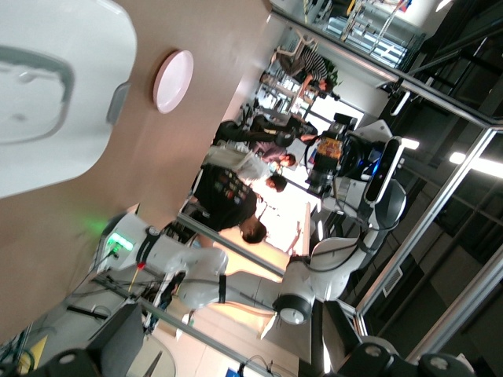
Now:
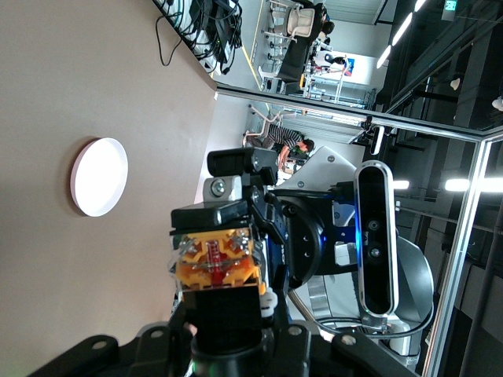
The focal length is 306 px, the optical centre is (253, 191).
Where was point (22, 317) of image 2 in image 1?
[108, 173]
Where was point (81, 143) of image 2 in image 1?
[167, 52]
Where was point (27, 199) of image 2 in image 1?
[129, 90]
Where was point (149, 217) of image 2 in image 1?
[192, 120]
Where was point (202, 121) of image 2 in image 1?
[251, 41]
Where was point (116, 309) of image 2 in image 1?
[154, 186]
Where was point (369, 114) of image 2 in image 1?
[402, 76]
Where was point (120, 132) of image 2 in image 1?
[192, 45]
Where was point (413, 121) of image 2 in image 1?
[439, 94]
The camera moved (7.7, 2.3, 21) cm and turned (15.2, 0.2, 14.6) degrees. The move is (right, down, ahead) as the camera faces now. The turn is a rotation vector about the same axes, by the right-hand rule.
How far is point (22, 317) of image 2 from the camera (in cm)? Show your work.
In image 1: (108, 173)
Lens distortion: small
Without the rotation = (108, 173) rotated by (-15.2, -0.2, -14.6) degrees = (112, 294)
Shift in x = 112 - 22 = 90 px
Pixels from centre = 112 - 253 = -141 px
Depth = (focal length * move right - pixels from centre * move ahead) / shift = (306 * 7.7 - (-141) * 21) / 90 = (2356.2 - (-2961)) / 90 = 5317.2 / 90 = 59.1 cm
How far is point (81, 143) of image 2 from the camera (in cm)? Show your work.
In image 1: (167, 52)
Lens distortion: small
Without the rotation = (167, 52) rotated by (-15.2, -0.2, -14.6) degrees = (152, 164)
Shift in x = 152 - 81 = 71 px
Pixels from centre = 152 - 253 = -101 px
Depth = (focal length * move right - pixels from centre * move ahead) / shift = (306 * 7.7 - (-101) * 21) / 71 = (2356.2 - (-2121)) / 71 = 4477.2 / 71 = 63.1 cm
